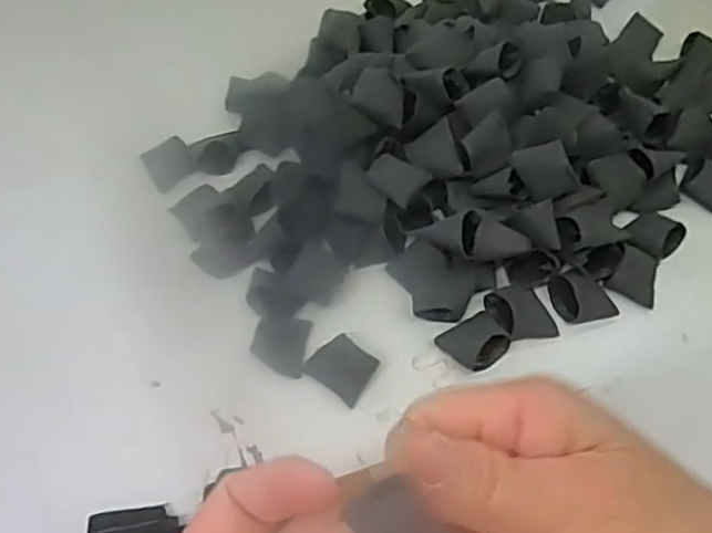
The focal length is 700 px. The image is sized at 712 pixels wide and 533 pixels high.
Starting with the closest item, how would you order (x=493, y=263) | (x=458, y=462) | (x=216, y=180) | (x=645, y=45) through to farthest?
(x=458, y=462)
(x=493, y=263)
(x=216, y=180)
(x=645, y=45)

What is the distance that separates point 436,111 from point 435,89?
0.055ft

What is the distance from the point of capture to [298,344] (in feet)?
1.52

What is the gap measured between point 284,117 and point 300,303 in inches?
6.56

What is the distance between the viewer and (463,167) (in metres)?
0.50

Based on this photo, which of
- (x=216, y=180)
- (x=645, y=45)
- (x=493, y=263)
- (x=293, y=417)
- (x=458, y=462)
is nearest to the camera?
(x=458, y=462)

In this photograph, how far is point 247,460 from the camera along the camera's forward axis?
0.43 metres

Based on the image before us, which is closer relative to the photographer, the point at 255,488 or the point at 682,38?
the point at 255,488

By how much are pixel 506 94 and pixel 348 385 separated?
233 mm

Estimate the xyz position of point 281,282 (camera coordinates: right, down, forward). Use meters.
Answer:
(-0.051, 0.011, 0.481)

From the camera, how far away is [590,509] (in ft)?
0.56

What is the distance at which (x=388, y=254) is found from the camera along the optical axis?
49.2 centimetres

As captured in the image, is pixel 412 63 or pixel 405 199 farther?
pixel 412 63

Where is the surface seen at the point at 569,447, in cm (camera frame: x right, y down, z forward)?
(5.9, 5.0, 19.1)

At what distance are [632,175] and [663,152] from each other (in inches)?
1.27

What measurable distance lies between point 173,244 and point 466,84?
24.7 cm

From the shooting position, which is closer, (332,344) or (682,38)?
(332,344)

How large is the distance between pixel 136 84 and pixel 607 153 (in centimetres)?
39.8

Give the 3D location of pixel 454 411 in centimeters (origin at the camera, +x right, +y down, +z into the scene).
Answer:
(2.9, 4.2, 20.3)

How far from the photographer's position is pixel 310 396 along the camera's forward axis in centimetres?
44.7

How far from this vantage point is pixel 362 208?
0.49 m

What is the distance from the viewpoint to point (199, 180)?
0.54m

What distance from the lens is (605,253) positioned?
483 millimetres
